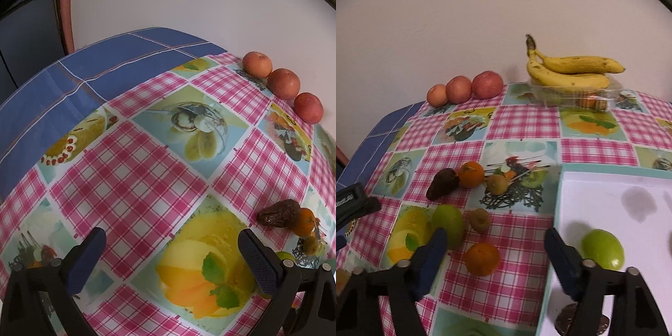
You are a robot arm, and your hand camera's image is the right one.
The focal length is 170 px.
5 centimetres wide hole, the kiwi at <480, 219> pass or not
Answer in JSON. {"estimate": true}
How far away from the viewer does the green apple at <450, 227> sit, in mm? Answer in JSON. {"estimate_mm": 173}
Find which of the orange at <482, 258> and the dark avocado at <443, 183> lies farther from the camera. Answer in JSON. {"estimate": "dark avocado"}
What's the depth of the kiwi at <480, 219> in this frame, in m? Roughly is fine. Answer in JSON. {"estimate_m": 0.18}
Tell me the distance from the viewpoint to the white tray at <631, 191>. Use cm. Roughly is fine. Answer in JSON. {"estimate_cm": 16}
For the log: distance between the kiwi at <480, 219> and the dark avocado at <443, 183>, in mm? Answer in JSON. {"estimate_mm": 76}
